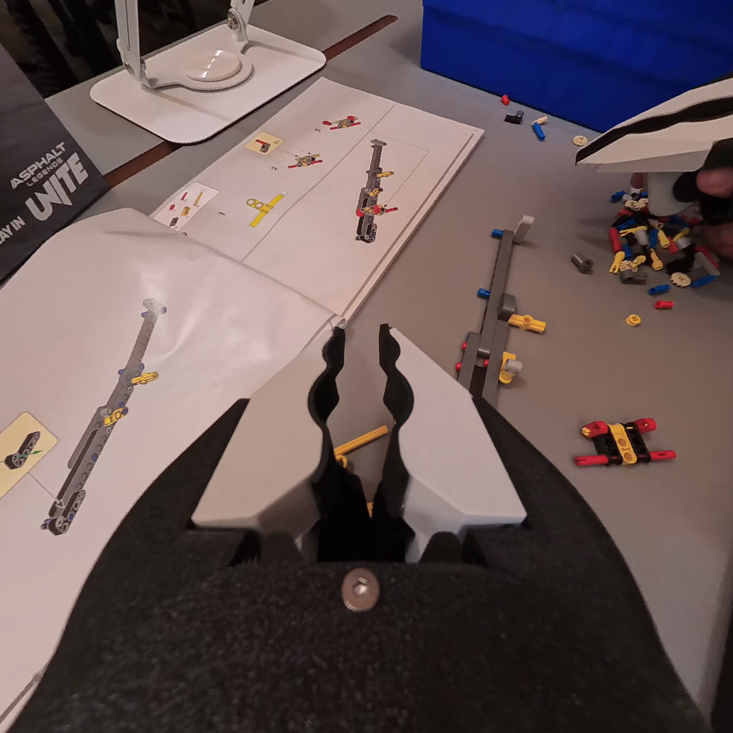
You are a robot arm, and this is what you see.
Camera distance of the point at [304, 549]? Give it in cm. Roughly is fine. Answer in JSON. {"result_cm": 16}
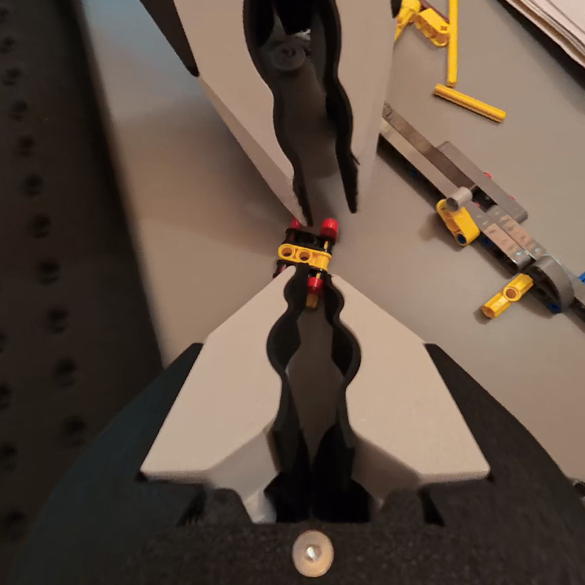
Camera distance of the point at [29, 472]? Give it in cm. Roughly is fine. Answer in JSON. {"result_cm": 12}
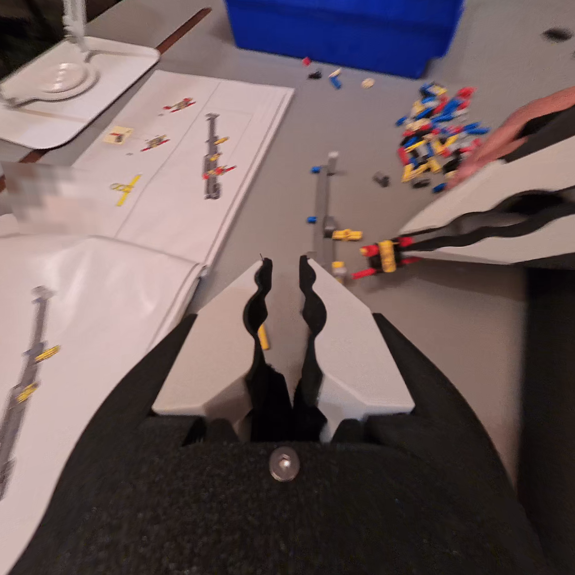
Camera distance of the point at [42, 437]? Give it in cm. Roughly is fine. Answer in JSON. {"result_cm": 16}
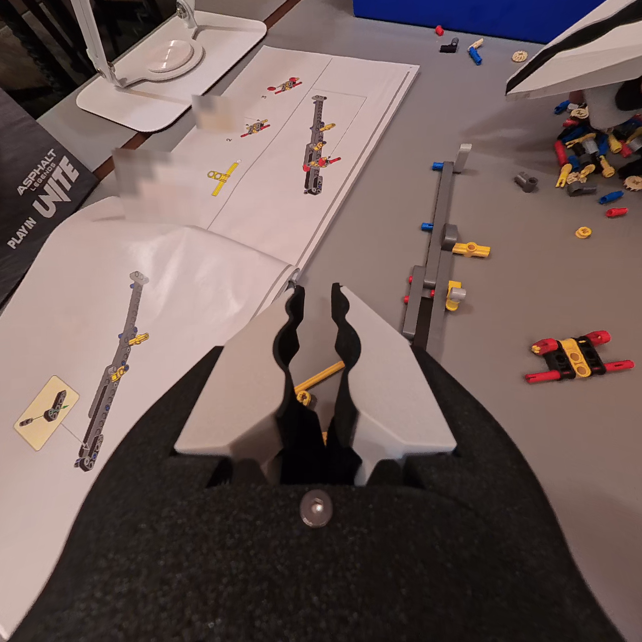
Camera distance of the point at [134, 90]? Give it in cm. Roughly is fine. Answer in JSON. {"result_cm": 33}
